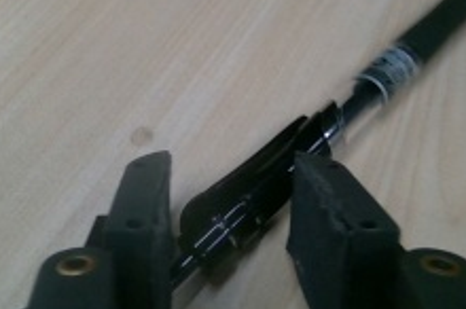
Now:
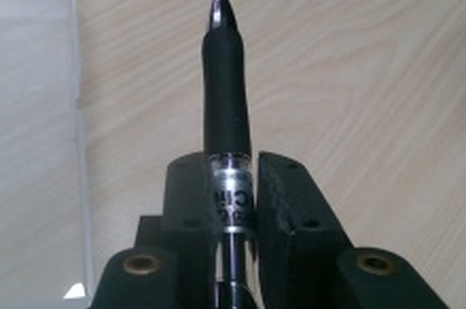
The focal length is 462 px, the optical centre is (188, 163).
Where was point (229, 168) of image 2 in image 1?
moved
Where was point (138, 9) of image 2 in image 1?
out of view
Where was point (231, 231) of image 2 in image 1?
moved
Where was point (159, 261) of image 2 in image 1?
on the gripper
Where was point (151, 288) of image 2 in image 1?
on the gripper
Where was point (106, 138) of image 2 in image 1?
out of view
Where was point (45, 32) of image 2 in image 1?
out of view
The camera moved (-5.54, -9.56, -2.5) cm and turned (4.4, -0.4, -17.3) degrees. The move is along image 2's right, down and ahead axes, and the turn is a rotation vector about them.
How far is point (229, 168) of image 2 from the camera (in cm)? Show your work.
Match in image 1: it moved, so can't triangulate
Depth by eye ≈ 10.0 cm
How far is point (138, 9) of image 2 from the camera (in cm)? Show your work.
Match in image 1: out of view, so can't triangulate
Depth by eye ≈ 24.9 cm
